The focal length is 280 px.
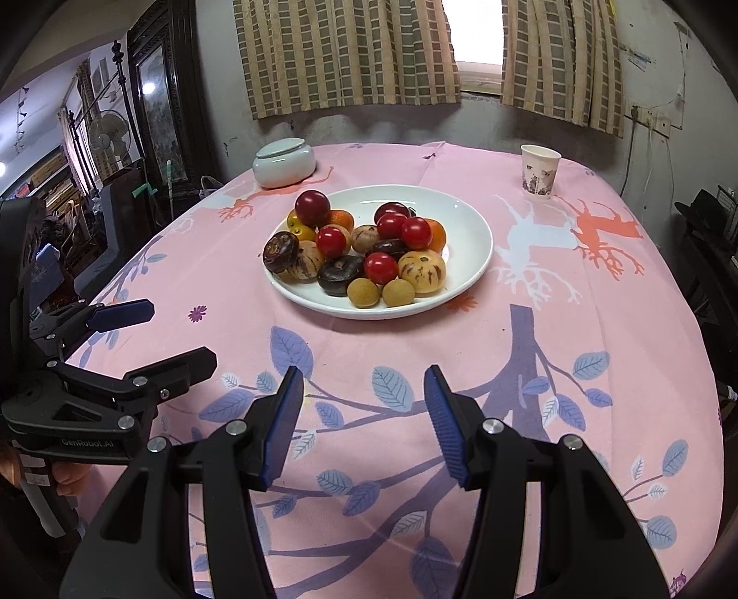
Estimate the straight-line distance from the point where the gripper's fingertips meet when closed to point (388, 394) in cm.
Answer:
8.5

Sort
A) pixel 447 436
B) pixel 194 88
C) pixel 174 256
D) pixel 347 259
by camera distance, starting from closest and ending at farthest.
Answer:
pixel 447 436 → pixel 347 259 → pixel 174 256 → pixel 194 88

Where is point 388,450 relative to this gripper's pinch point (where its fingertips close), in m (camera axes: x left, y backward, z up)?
(-0.014, -0.043, -0.065)

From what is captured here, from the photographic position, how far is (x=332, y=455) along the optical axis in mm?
174

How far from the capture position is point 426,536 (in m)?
0.125

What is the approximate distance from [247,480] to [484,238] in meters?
0.301

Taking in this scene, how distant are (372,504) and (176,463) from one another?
13.2cm

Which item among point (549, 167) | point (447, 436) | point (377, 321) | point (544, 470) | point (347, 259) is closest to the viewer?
point (544, 470)

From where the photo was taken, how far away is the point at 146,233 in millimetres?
1470

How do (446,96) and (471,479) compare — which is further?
(446,96)

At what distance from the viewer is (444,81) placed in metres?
0.751

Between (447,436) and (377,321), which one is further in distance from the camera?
(377,321)

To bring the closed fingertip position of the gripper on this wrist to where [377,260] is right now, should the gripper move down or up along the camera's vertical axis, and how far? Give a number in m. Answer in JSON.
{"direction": "up", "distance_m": 0.072}

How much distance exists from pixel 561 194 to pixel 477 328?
1.207 feet

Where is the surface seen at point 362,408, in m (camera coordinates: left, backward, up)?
(0.002, -0.199, -0.079)

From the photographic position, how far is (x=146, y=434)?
0.072m

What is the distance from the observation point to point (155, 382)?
98 mm

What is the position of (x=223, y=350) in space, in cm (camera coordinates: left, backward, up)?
(14.0, -25.2, -4.9)

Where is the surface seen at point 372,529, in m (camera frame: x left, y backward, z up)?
(-0.004, -0.133, -0.141)

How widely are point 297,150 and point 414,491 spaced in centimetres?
59.1

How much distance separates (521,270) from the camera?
0.915 feet

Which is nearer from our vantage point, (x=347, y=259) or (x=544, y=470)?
(x=544, y=470)

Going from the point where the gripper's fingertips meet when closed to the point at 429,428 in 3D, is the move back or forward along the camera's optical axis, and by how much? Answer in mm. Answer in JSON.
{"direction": "forward", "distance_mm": 52}

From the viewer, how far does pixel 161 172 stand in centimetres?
128.1

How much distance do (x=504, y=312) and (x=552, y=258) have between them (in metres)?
0.118

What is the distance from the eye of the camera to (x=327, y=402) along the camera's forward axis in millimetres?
206

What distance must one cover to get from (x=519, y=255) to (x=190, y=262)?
1.499 ft
